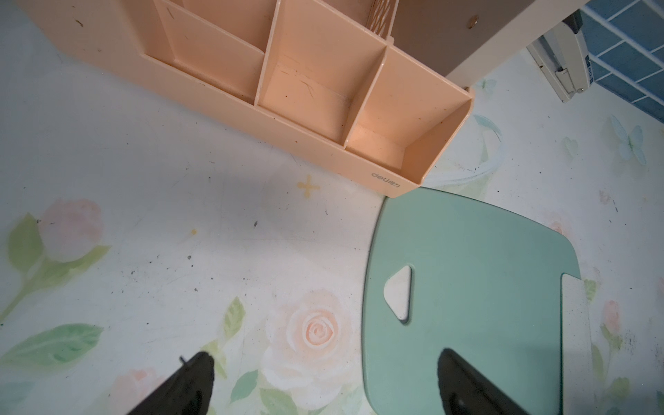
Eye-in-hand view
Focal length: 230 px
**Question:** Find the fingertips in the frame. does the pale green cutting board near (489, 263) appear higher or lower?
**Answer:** higher

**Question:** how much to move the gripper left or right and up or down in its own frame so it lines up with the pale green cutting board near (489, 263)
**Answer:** right 21.0 cm, down 9.7 cm

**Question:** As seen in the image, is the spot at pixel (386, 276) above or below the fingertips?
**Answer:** above

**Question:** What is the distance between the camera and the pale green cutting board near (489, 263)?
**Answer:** ~29.9 cm

